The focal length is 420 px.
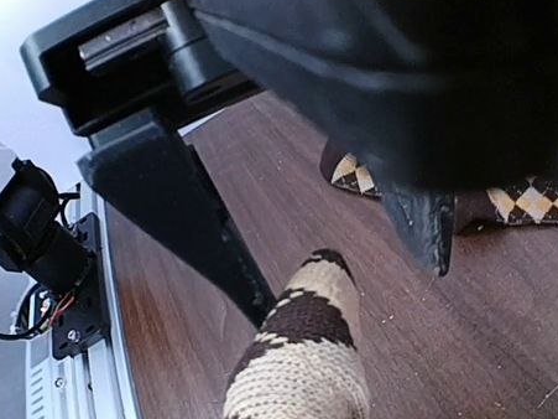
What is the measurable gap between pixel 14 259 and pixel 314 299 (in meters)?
0.341

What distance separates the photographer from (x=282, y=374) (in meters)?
0.076

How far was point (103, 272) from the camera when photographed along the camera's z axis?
41.6 centimetres

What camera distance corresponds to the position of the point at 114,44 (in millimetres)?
75

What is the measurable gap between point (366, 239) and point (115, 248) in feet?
0.903

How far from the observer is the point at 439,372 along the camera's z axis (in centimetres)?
22.5

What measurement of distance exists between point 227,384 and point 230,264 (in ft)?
0.691

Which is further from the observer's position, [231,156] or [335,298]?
[231,156]

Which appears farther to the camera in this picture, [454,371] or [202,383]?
[202,383]

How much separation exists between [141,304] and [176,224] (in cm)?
30.1

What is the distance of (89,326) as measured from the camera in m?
0.353

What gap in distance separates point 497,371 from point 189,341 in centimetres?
22.4

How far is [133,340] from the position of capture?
13.17 inches

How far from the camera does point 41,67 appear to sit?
0.068 metres

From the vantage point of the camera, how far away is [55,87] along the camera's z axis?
2.83 inches

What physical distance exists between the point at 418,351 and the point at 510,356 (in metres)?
0.058

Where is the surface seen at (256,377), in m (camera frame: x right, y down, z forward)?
(-0.004, 0.032, 0.076)

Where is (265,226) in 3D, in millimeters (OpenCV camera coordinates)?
(-12, 15, 369)

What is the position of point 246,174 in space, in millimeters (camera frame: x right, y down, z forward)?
(-33, -36, 431)

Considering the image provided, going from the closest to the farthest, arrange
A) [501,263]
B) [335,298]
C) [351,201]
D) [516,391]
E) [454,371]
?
[335,298]
[516,391]
[454,371]
[501,263]
[351,201]

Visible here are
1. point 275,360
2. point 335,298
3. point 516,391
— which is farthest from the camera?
point 516,391

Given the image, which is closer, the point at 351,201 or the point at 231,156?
the point at 351,201

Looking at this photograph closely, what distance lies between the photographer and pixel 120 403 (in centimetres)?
29.5
